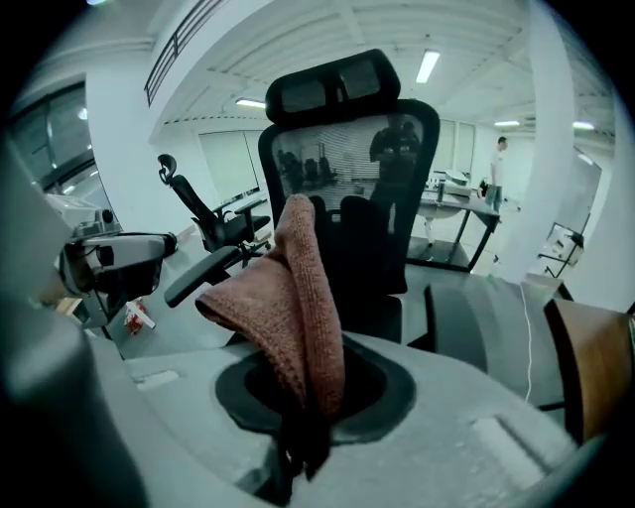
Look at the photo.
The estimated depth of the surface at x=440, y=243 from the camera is 128.3 cm.
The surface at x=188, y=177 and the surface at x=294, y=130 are 399.1 cm apart.
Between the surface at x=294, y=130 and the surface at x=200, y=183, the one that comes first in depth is the surface at x=294, y=130.
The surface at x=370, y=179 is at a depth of 33.9 cm.
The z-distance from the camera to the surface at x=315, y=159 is 37.8 cm.
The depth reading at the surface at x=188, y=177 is 259.3 cm.
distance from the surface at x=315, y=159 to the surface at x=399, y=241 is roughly 32.0 cm
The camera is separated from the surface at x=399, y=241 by 35.9 cm.
